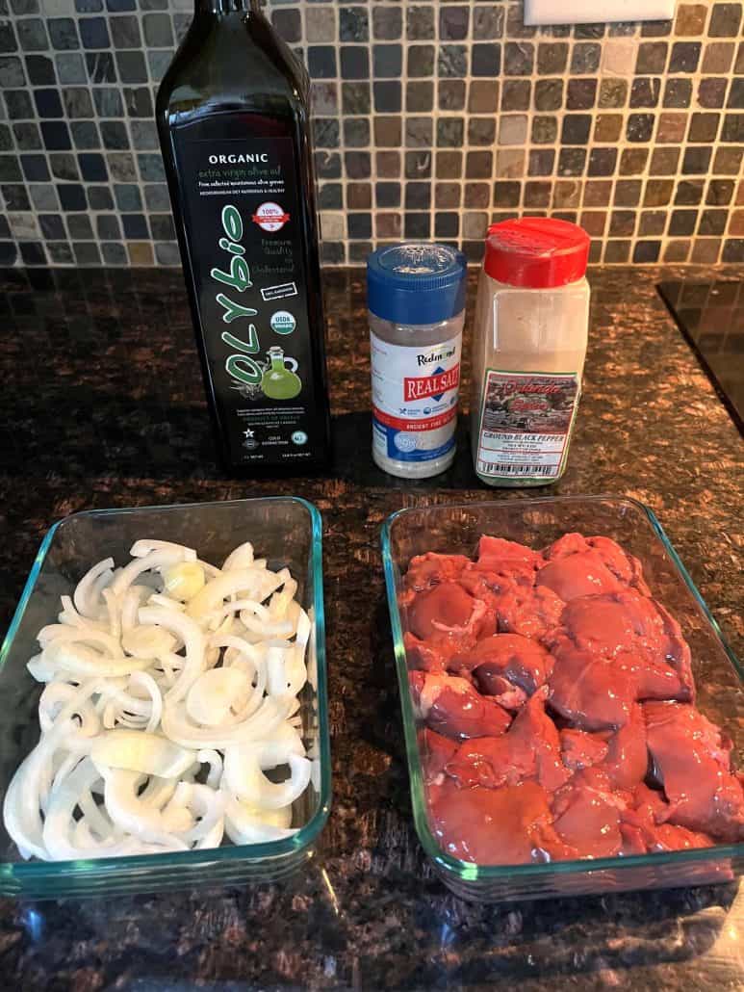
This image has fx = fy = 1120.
Q: Can you estimate how long the red plastic cap at (x=537, y=252) is in cm? Reply in plain English.
A: The actual length of the red plastic cap at (x=537, y=252) is close to 5.8 cm.
Q: Guess the length of the salt shaker at (x=415, y=355). Use cm. Reply in plain English.
A: Measured end to end, the salt shaker at (x=415, y=355) is approximately 14.2 cm.
Q: The olive oil bottle label, length end to end in cm? Reply in plain English.
A: The true length of the olive oil bottle label, not its pixel size, is 20.2 cm.
Q: Across, is the olive oil bottle label bigger than 3 cm? Yes or no?
A: Yes.
